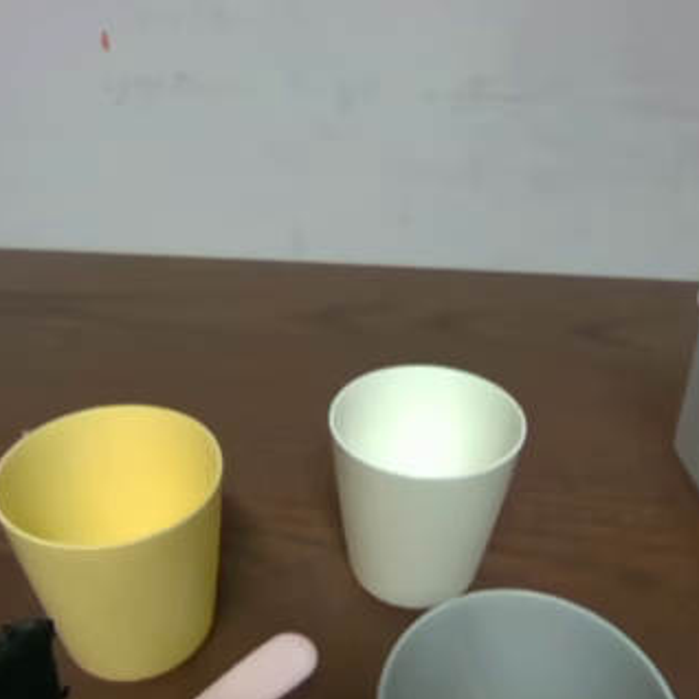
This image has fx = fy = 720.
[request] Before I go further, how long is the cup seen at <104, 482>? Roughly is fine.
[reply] ~4 in
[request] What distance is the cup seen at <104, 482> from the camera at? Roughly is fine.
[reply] ~11 in
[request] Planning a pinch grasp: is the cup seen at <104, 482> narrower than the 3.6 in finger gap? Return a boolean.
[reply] True
